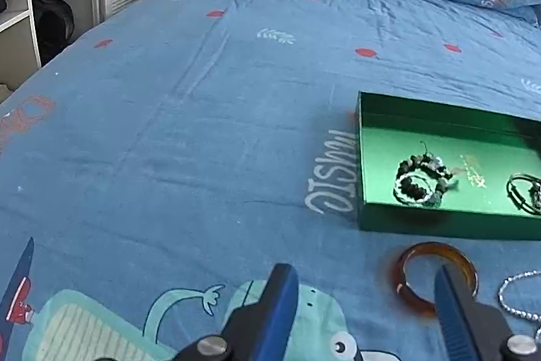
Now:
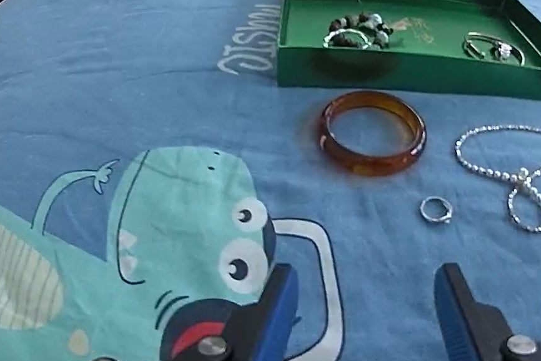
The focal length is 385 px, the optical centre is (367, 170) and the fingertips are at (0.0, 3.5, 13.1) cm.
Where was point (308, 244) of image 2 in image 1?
out of view
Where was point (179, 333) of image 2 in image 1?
out of view
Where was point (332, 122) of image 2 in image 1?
[406, 271]
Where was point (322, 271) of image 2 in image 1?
out of view
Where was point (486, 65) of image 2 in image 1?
[527, 217]
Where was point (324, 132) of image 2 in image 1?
[400, 281]
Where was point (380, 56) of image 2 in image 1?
[444, 212]
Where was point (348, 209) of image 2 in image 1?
[417, 345]
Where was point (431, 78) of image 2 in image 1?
[482, 228]
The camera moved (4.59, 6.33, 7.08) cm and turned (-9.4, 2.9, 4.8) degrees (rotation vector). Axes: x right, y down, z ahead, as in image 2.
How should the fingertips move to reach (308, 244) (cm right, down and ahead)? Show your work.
In image 1: out of view, so can't triangulate
Estimated depth: about 21.1 cm
Right of the camera = (x - centre x) * depth / focal length = (308 - 367) * 21.1 / 385 = -3.2 cm
Down from the camera = (y - centre y) * depth / focal length = (244 - 170) * 21.1 / 385 = 4.1 cm
Offset = (right, down, depth) - fingertips = (-3.2, 4.1, 21.1) - (0.0, 3.5, 13.1) = (-3.2, 0.6, 8.0) cm
Would closing now pinch that exact spot? no
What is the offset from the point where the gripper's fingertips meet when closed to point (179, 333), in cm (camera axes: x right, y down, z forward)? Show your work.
In image 1: out of view, so can't triangulate
Estimated depth: about 16.5 cm
Right of the camera: about -9.5 cm
Down from the camera: about 8.2 cm
Offset = (right, down, depth) - fingertips = (-9.5, 8.2, 16.5) - (0.0, 3.5, 13.1) = (-9.5, 4.7, 3.4) cm
Would closing now pinch that exact spot? no
